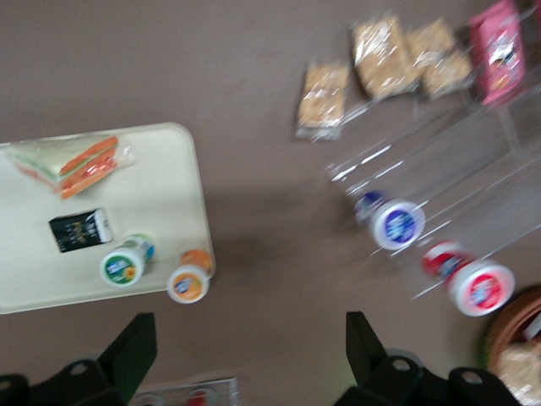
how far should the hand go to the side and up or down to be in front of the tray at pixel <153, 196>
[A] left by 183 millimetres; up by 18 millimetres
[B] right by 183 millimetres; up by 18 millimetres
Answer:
A
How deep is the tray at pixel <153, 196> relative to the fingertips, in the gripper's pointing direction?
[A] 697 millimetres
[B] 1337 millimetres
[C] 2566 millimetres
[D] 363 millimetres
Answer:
D
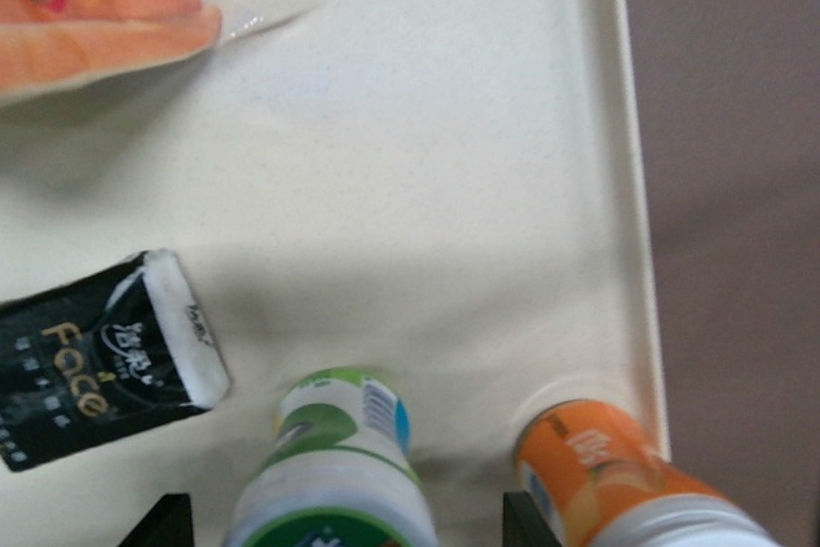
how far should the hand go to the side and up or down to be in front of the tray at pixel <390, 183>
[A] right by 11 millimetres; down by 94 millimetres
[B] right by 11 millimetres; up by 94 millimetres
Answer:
B
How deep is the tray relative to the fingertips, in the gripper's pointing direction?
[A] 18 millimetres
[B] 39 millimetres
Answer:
B
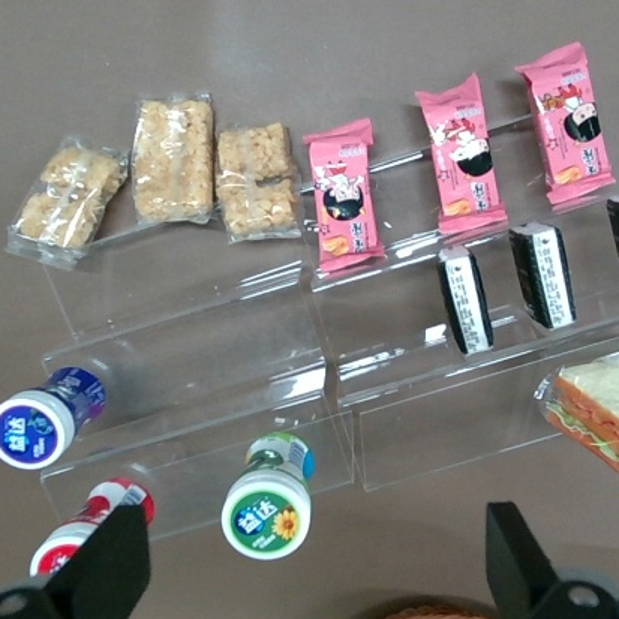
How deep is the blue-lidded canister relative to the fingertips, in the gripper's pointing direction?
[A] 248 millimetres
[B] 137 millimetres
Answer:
A
